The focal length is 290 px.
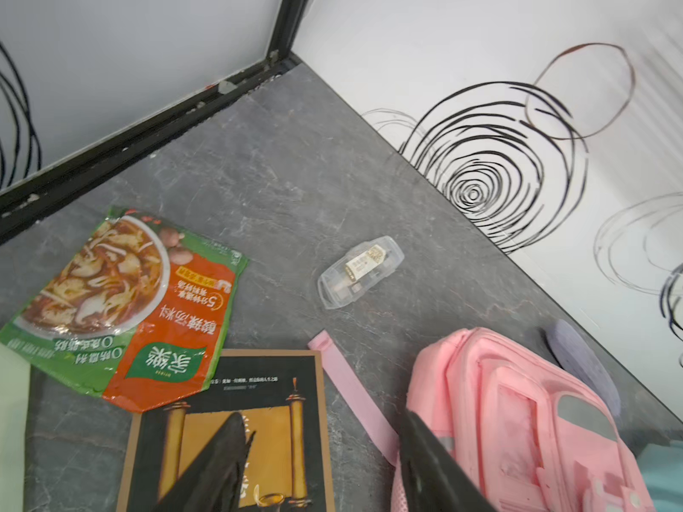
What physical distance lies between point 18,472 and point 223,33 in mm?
453

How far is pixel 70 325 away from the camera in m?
0.18

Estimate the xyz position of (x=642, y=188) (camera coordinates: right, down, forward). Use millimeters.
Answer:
(462, -97, 473)

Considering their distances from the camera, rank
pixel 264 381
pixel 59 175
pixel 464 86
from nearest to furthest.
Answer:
pixel 264 381, pixel 59 175, pixel 464 86

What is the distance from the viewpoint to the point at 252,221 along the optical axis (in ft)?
1.02

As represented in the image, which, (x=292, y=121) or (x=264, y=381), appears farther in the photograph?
(x=292, y=121)

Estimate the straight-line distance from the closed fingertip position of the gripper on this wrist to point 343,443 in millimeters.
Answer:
205

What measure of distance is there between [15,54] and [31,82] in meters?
0.02

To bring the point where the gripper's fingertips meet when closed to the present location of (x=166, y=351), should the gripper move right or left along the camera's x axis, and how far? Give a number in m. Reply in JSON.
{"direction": "left", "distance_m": 0.125}

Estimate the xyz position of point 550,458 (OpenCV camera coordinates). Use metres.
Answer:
(0.219, 0.200, 0.314)

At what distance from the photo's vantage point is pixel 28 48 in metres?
0.20

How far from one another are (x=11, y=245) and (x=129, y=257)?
0.258 ft

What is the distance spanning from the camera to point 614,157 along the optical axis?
0.46 metres

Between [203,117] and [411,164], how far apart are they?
1.256 feet

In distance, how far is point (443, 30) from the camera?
1.459 feet

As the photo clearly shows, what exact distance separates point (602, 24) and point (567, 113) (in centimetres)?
10.0

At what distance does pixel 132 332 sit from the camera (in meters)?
0.20

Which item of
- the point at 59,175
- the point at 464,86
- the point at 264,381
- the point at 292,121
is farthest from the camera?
the point at 464,86

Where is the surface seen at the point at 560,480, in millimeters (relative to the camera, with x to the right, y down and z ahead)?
(227, 219, 310)

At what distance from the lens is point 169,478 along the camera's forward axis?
0.18 metres

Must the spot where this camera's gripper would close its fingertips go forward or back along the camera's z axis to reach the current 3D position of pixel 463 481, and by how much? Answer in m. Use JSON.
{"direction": "back", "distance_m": 0.027}

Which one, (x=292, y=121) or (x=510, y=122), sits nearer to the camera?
(x=292, y=121)

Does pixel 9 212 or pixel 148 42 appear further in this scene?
pixel 148 42

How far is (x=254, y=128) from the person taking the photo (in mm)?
370

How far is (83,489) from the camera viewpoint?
16.6 centimetres

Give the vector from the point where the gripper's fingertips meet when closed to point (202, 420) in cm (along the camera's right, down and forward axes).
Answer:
(-9.7, 6.2, 11.1)

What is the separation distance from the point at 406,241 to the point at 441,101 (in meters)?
0.24
